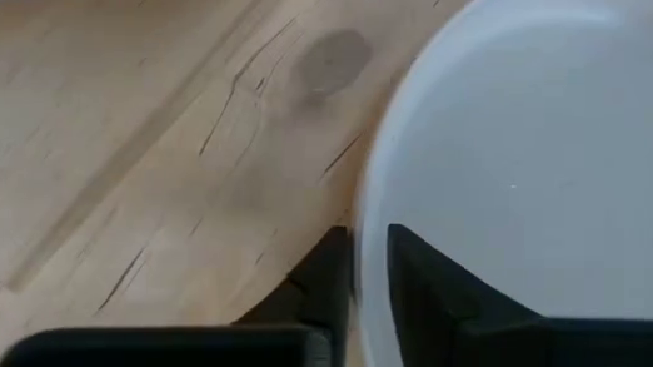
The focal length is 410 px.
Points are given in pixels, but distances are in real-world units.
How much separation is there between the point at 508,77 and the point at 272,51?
7.6cm

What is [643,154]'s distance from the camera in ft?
0.463

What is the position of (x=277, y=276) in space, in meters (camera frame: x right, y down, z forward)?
(-0.014, 0.027, 0.118)

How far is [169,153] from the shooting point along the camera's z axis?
0.113m

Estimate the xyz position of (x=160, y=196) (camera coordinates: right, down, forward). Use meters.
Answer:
(-0.045, 0.003, 0.112)

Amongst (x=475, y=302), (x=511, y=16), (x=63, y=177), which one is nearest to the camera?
(x=475, y=302)

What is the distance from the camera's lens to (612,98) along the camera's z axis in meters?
0.139

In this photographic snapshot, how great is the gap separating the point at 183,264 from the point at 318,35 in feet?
0.257

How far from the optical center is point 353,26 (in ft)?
0.417

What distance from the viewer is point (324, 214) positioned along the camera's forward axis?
0.122 metres

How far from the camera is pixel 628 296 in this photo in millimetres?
138

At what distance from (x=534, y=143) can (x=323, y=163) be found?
2.76 inches

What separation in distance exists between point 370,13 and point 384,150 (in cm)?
4.8

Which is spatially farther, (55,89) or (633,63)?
(633,63)

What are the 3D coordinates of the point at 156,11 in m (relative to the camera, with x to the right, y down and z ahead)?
(-0.048, -0.048, 0.113)

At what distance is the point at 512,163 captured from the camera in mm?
129

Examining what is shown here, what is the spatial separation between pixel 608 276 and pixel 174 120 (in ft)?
0.487

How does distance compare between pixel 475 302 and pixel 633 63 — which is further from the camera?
pixel 633 63

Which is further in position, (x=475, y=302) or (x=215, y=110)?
(x=215, y=110)

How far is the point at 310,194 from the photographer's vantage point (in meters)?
0.122

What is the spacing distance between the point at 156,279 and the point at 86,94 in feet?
0.174

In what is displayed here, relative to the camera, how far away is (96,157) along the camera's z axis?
108 millimetres

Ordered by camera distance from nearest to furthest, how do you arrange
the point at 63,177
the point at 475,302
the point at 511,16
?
the point at 475,302, the point at 63,177, the point at 511,16
